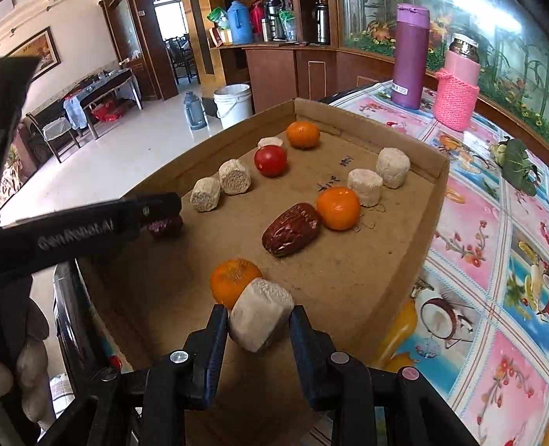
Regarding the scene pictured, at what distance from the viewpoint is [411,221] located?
18.6 centimetres

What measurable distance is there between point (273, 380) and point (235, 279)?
0.204 feet

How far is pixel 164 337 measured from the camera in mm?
131

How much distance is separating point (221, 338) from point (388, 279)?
0.395ft

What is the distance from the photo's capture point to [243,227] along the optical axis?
18.6 centimetres

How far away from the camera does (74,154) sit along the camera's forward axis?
2.322 m

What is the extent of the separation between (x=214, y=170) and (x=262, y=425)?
22.6 cm

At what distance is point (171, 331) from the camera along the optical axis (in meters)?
0.134

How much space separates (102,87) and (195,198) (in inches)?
139.42

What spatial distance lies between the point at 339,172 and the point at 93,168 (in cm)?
260.4

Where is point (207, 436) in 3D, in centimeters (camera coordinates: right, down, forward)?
(-3.1, 10.4, 8.0)

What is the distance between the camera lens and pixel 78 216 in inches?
2.53

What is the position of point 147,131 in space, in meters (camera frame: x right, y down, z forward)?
(-1.365, -1.055, 2.243)

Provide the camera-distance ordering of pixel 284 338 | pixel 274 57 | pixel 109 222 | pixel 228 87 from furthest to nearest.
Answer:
pixel 228 87 > pixel 274 57 > pixel 284 338 > pixel 109 222

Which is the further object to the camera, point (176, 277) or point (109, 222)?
point (176, 277)

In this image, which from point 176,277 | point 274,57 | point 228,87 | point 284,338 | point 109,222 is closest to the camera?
point 109,222

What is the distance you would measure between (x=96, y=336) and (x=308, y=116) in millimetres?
328

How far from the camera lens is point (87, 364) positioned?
10.5cm

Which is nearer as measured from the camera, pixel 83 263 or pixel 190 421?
pixel 190 421

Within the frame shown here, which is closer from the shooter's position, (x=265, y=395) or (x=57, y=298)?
(x=265, y=395)

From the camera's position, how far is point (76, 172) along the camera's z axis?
1.931 m

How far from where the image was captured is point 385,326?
0.332 feet

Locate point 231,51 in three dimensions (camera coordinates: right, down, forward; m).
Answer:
(-0.319, -1.461, 1.620)
